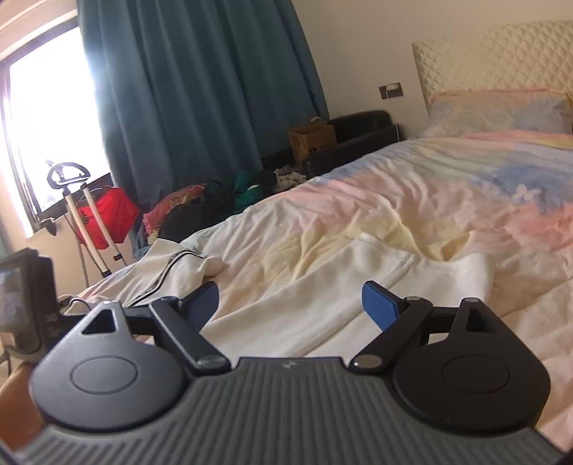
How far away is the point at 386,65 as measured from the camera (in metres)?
1.30

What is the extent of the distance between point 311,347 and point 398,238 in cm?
24.6

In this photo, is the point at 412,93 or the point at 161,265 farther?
the point at 412,93

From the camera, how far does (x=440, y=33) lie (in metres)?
0.90

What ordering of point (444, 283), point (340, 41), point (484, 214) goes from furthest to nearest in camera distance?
point (340, 41) → point (484, 214) → point (444, 283)

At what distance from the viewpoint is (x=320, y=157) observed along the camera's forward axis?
1196 mm

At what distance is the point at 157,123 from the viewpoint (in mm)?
1366

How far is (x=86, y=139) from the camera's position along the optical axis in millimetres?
1303

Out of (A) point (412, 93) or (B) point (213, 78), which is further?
(B) point (213, 78)

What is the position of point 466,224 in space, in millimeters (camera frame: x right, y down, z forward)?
(293, 3, 381)

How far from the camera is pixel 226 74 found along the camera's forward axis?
1502 millimetres

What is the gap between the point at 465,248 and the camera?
1.062ft

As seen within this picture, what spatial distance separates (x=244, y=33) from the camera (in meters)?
1.50

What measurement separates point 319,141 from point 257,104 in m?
0.50

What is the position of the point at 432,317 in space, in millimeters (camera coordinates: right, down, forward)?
(50, 34, 82)

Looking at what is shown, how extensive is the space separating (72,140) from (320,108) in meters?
1.82

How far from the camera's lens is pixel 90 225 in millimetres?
1053

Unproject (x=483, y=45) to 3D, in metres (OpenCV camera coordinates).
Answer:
(0.813, -0.754, 0.721)

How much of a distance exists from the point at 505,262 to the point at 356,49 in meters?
1.63

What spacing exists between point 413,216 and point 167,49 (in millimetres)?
1690

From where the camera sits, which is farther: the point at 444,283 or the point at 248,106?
the point at 248,106

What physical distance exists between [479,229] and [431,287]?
6.38 inches

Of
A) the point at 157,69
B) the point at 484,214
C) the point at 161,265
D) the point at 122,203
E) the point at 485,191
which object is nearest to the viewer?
the point at 484,214
